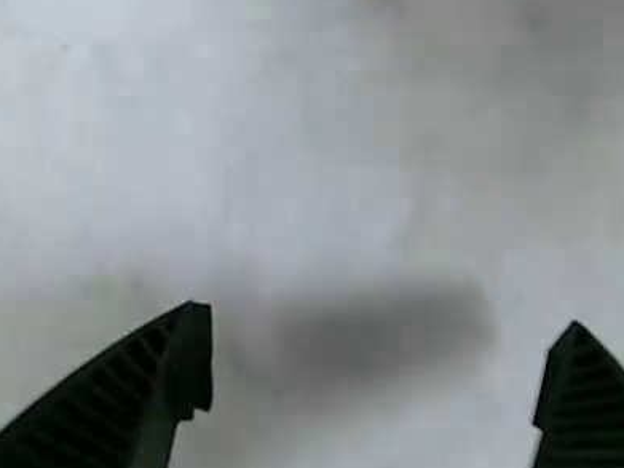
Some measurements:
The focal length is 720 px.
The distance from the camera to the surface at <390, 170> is 5 inches.
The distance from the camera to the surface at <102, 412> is 4 inches.
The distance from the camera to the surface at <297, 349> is 5 inches.
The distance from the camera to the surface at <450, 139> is 5 inches.
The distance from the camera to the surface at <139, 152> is 5 inches.
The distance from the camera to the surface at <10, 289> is 5 inches.
